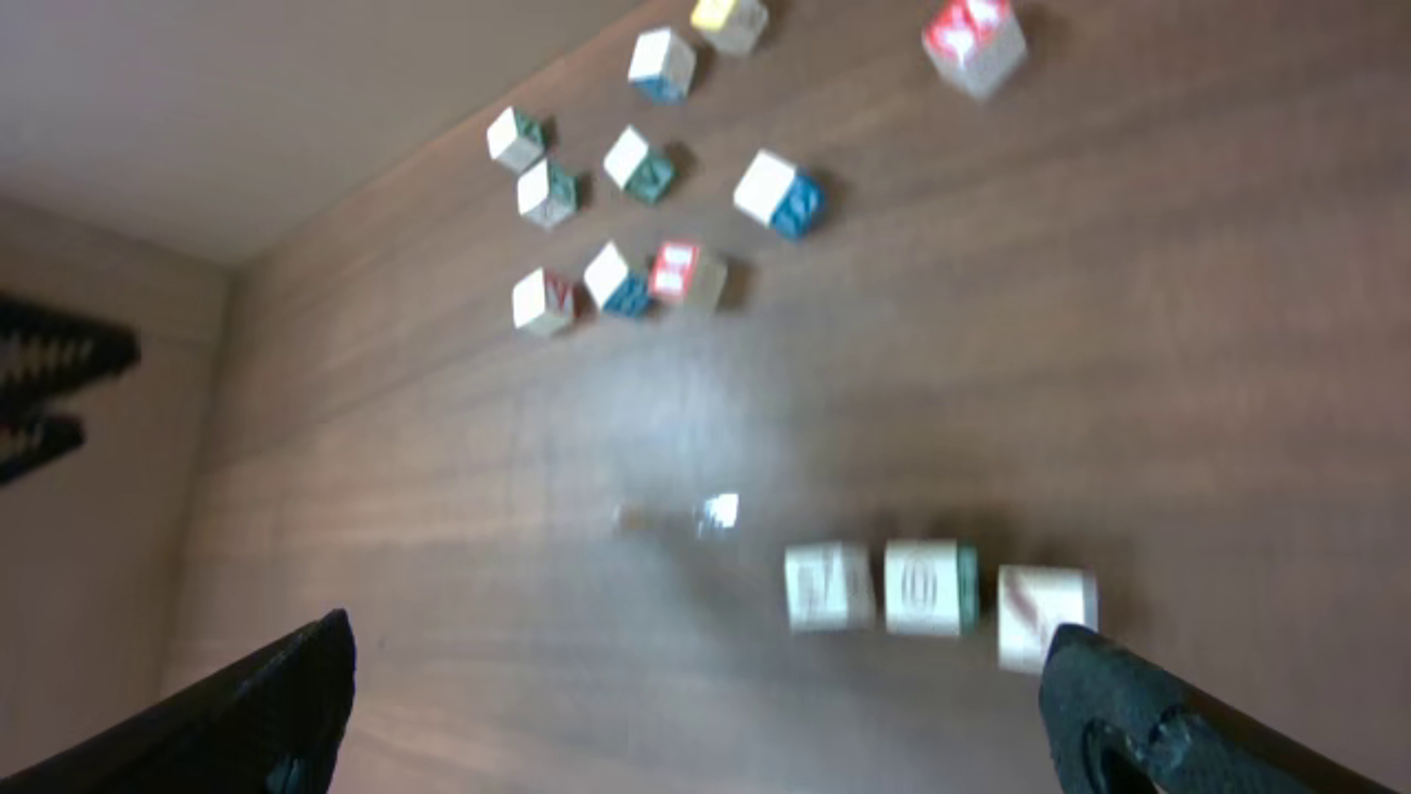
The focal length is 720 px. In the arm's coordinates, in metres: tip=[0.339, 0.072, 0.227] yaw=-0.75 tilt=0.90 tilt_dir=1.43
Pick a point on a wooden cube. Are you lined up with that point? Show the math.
Wooden cube: at (933, 565)
Going straight down, the gripper lands at: (1037, 620)
Offset right in the picture ≈ -0.035 m
Offset up in the picture ≈ 0.020 m
Picture right, in the arm's axes = (cos(yaw), sin(yaw)) = (cos(-0.75), sin(-0.75)) = (0.732, -0.682)
Picture up, in the arm's axes = (-sin(yaw), cos(yaw)) = (0.682, 0.732)
Move = offset right × picture right + offset up × picture up = -0.035 × (0.732, -0.682) + 0.020 × (0.682, 0.732) = (-0.012, 0.039) m
New position = tip + move = (0.339, 0.072) + (-0.012, 0.039) = (0.327, 0.111) m
Length of the move = √((-0.012)² + 0.039²) = 0.041 m
Lined up (within 0.02 m)? 0.041 ≥ 0.02, so no
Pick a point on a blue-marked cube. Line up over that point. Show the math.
Blue-marked cube: at (777, 195)
Going straight down, the gripper lands at: (1037, 620)
Offset right in the picture ≈ -0.102 m
Offset up in the picture ≈ 0.209 m
Picture right, in the arm's axes = (cos(yaw), sin(yaw)) = (cos(-0.75), sin(-0.75)) = (0.732, -0.682)
Picture up, in the arm's axes = (-sin(yaw), cos(yaw)) = (0.682, 0.732)
Move = offset right × picture right + offset up × picture up = -0.102 × (0.732, -0.682) + 0.209 × (0.682, 0.732) = (0.068, 0.223) m
New position = tip + move = (0.339, 0.072) + (0.068, 0.223) = (0.407, 0.295) m
Length of the move = √(0.068² + 0.223²) = 0.233 m
Lined up already (within 0.02 m)? 0.233 ≥ 0.02, so no
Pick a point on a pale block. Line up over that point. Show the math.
Pale block: at (825, 570)
Going straight down, the gripper lands at: (1037, 620)
Offset right in the picture ≈ -0.084 m
Offset up in the picture ≈ 0.019 m
Picture right, in the arm's axes = (cos(yaw), sin(yaw)) = (cos(-0.75), sin(-0.75)) = (0.732, -0.682)
Picture up, in the arm's axes = (-sin(yaw), cos(yaw)) = (0.682, 0.732)
Move = offset right × picture right + offset up × picture up = -0.084 × (0.732, -0.682) + 0.019 × (0.682, 0.732) = (-0.049, 0.071) m
New position = tip + move = (0.339, 0.072) + (-0.049, 0.071) = (0.290, 0.143) m
Length of the move = √((-0.049)² + 0.071²) = 0.086 m
Lined up already (within 0.02 m)? 0.086 ≥ 0.02, so no
